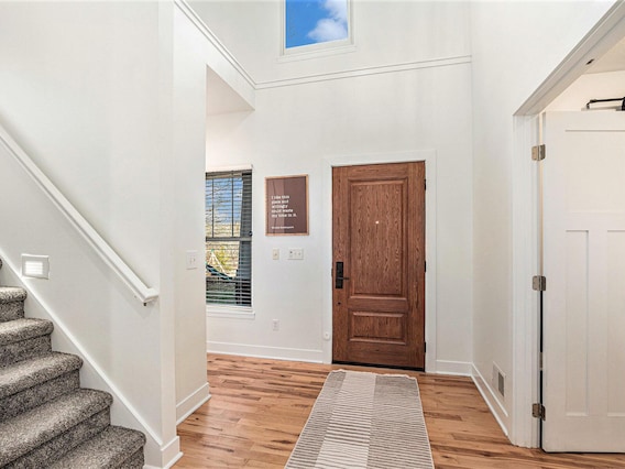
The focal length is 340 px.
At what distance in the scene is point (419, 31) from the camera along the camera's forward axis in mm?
3524

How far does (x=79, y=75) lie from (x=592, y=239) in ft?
10.8

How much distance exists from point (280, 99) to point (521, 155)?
8.22ft

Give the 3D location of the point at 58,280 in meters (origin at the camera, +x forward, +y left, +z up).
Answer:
(2.03, 1.57, -0.28)

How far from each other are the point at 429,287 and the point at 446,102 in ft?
6.07

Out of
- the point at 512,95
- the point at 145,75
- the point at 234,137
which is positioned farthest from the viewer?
the point at 234,137

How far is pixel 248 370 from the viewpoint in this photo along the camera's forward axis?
3367 millimetres

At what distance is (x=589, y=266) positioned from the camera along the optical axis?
211cm

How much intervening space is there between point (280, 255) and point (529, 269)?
7.61 ft

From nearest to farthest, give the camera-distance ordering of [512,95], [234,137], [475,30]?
1. [512,95]
2. [475,30]
3. [234,137]

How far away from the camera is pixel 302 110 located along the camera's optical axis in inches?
146

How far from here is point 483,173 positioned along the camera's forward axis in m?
2.97

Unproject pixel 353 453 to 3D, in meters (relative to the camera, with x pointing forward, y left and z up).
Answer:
(2.05, -0.25, -1.32)

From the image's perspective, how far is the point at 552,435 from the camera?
213 cm

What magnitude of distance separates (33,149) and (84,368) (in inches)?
56.5

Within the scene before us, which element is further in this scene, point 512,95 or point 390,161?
point 390,161

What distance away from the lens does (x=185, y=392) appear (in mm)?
2502

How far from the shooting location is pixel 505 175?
2.40m

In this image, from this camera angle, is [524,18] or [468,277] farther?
[468,277]

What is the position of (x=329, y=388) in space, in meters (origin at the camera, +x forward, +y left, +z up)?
(2.96, -0.14, -1.34)

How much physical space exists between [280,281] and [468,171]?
7.33 feet

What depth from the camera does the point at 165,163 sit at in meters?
1.94
